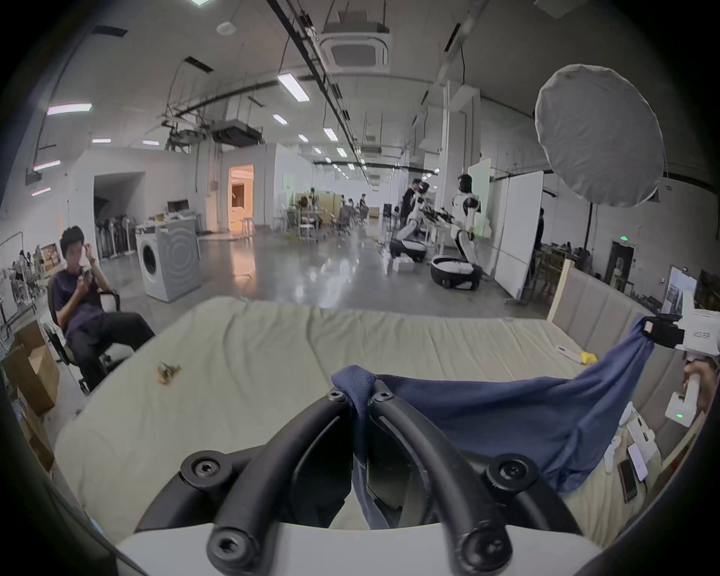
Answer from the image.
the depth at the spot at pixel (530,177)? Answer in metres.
1.92m
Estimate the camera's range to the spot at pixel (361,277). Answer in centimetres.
298cm
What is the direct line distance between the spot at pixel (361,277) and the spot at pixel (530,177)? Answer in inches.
108in
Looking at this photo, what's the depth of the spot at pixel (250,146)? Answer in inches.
208in
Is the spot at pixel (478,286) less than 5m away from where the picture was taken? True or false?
True
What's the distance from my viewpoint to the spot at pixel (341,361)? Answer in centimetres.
64cm
